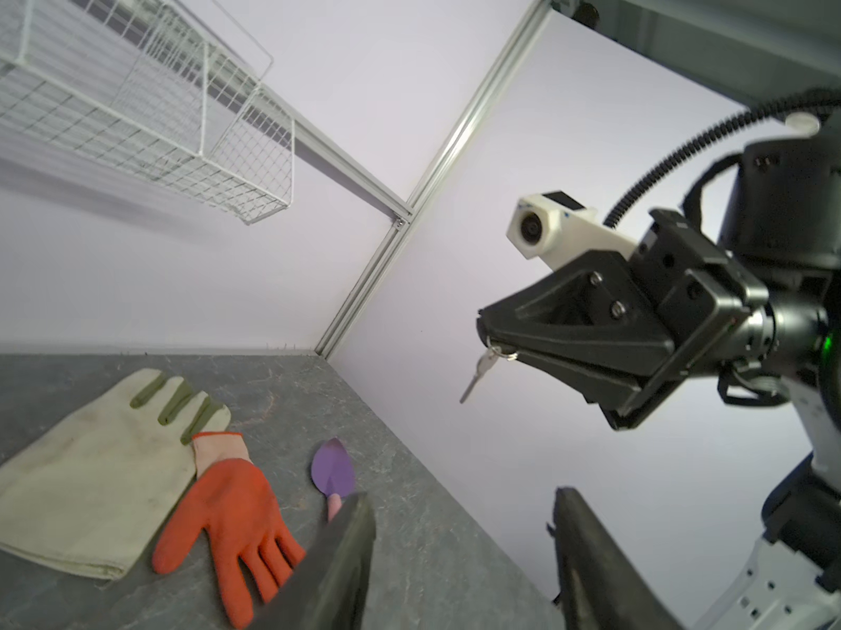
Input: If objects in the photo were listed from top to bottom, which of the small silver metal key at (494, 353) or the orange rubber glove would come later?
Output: the orange rubber glove
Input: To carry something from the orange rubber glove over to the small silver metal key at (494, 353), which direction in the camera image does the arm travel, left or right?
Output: right
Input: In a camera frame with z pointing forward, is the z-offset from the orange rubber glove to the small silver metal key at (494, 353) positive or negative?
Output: negative
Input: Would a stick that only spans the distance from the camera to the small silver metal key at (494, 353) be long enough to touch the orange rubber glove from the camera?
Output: no
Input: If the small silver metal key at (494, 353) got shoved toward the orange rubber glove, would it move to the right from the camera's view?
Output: no
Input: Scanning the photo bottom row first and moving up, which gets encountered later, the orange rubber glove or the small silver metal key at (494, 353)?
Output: the small silver metal key
